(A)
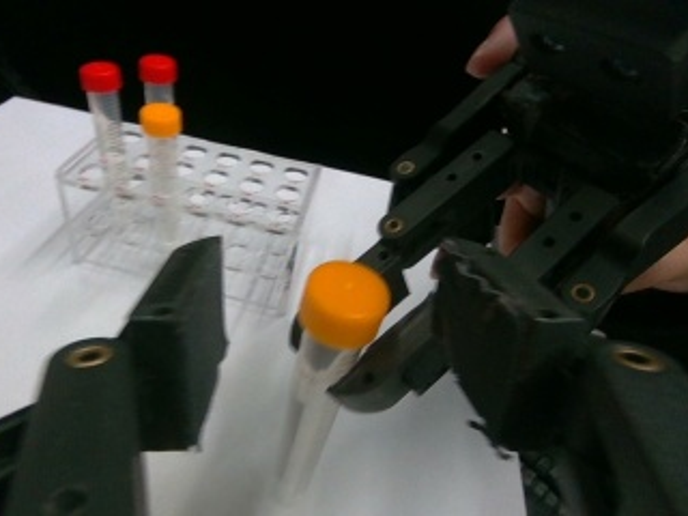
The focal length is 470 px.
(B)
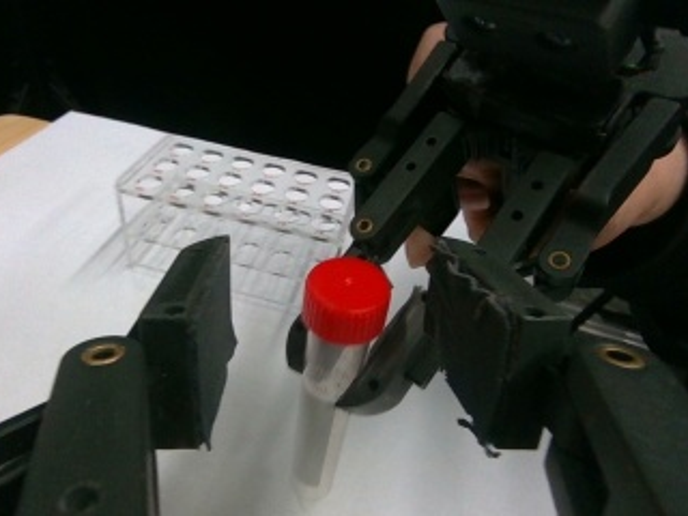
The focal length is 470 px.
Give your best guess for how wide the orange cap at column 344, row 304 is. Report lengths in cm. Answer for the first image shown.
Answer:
2.0 cm
